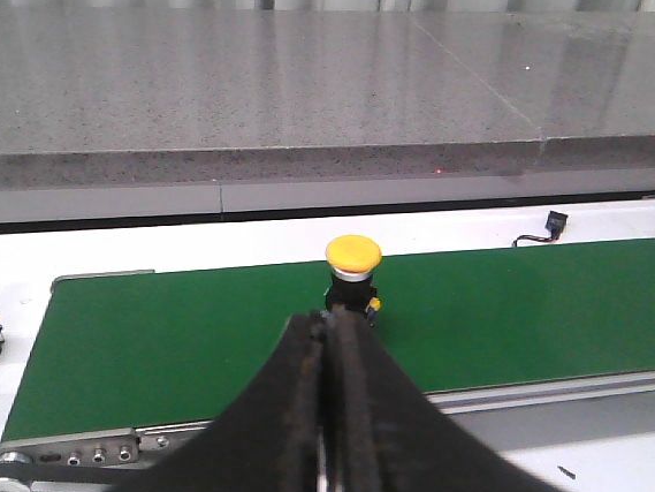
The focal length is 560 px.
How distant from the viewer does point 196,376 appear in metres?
0.380

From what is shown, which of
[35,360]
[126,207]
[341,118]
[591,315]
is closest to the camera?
[35,360]

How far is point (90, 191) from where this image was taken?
61.3cm

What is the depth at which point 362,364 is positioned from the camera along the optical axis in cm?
9.3

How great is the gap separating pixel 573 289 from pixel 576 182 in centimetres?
29.4

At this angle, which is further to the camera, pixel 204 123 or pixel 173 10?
pixel 173 10

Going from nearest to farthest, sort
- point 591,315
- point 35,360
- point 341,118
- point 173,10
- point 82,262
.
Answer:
point 35,360 < point 591,315 < point 82,262 < point 341,118 < point 173,10

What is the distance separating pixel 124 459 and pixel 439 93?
0.604 meters

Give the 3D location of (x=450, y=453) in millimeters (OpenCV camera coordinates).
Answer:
(15, 25, 69)

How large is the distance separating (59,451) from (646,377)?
1.255 feet

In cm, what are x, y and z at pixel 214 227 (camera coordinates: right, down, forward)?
(-12.9, -2.1, 64.2)

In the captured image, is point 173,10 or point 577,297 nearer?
point 577,297

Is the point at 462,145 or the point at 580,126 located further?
the point at 580,126

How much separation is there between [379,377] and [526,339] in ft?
1.185

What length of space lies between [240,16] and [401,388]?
3.630ft

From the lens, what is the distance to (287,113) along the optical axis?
687 millimetres

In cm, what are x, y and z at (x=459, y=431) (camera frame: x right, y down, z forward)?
(1.7, 2.4, 7.4)

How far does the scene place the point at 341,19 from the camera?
1093 millimetres

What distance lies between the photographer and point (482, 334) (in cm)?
42.2

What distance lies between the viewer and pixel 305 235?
636 mm

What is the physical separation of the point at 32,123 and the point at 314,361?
63.9cm

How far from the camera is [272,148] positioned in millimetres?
607

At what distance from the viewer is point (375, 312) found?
1.377 ft
